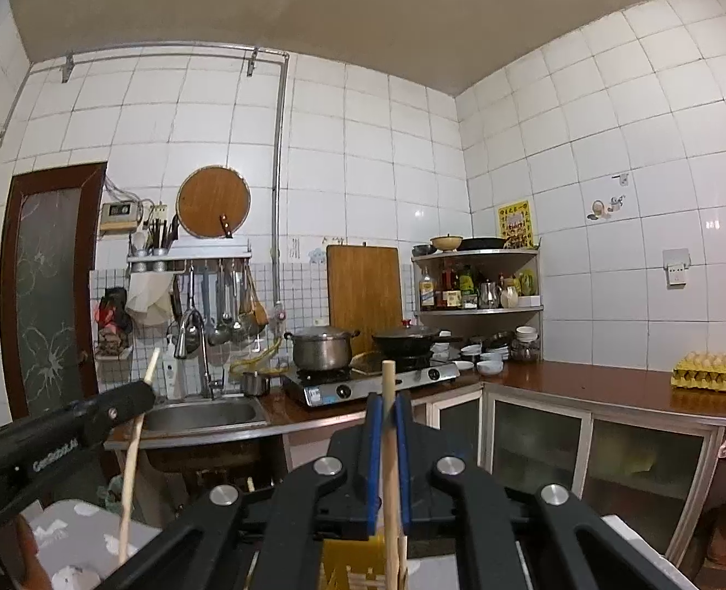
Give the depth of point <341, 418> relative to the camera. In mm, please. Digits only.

1103

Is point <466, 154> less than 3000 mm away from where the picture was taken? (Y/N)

Y

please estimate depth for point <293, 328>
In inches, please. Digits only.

65.1

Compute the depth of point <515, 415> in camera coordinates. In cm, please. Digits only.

128.4

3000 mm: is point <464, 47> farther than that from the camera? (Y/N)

N

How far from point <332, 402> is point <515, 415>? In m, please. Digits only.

0.789

